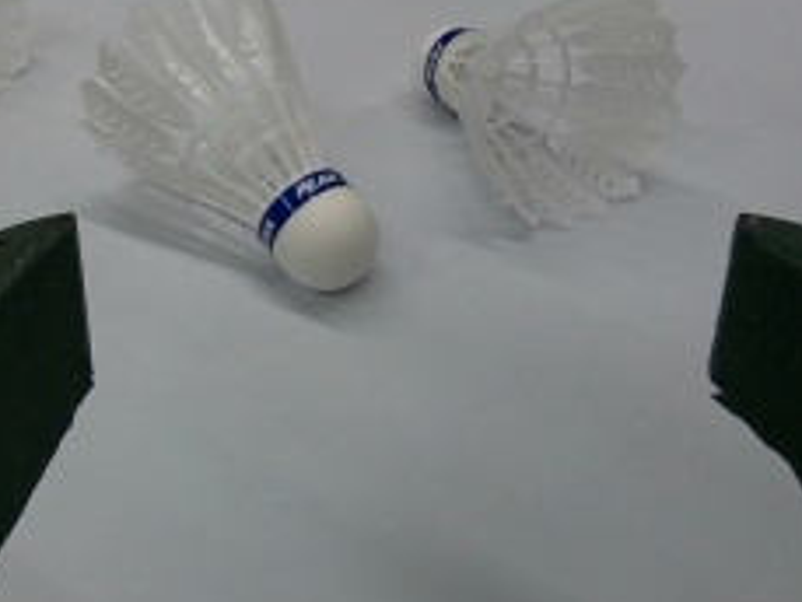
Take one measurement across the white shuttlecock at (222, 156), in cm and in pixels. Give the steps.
Physical size ≈ 6.8 cm
Edges: (149, 5), (270, 254)
Size in pixels = √((270 - 149)² + (254 - 5)²) = 277 px
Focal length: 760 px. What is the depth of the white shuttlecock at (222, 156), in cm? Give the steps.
Depth = focal length · physical size / size in pixels = 760 · 6.8 / 277 = 18.7 cm
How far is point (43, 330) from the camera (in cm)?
8.4
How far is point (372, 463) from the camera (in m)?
0.15
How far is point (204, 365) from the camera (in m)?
0.17
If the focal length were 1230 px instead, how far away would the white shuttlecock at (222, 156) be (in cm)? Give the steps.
Depth = focal length · physical size / size in pixels = 1230 · 6.8 / 277 = 30.2 cm
